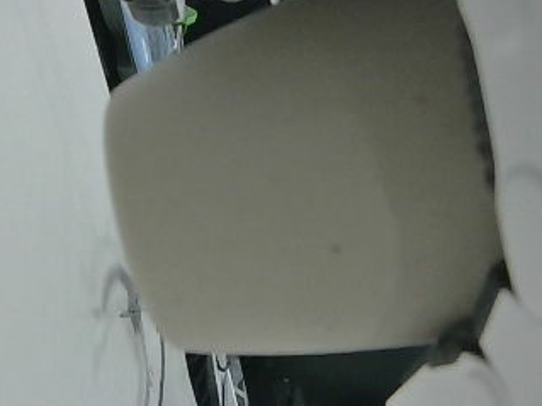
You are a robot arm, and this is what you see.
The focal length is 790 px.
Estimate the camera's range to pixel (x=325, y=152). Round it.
Depth: 11 cm.

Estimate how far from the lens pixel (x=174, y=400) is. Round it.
The camera is 82 cm from pixel (x=174, y=400).

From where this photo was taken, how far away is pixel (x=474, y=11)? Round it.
8 cm, roughly.

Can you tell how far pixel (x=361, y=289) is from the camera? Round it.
11 cm.

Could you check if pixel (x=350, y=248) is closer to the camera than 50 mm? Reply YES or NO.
NO

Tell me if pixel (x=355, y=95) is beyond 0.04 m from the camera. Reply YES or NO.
YES

